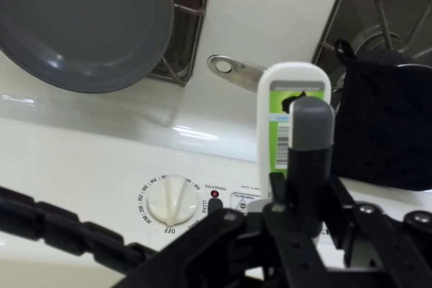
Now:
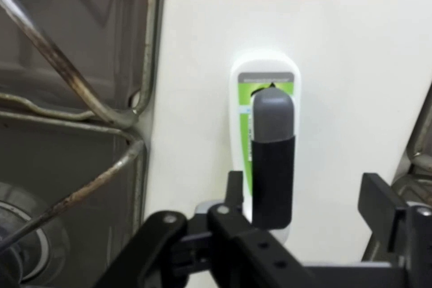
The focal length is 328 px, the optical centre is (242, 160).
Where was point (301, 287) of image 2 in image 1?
on the gripper
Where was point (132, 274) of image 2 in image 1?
on the gripper
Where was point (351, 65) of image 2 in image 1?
out of view
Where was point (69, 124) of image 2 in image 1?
out of view
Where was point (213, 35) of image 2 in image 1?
out of view
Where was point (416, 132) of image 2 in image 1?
out of view
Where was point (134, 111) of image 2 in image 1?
out of view
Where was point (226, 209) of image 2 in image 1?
on the gripper
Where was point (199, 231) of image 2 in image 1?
on the gripper
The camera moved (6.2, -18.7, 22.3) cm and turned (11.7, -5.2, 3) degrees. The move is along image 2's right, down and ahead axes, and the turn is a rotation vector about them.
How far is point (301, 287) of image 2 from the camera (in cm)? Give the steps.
In image 1: it moves with the camera, so can't triangulate
Depth ≈ 7.7 cm
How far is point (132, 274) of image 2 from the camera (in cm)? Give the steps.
In image 1: it moves with the camera, so can't triangulate
Depth ≈ 9.0 cm
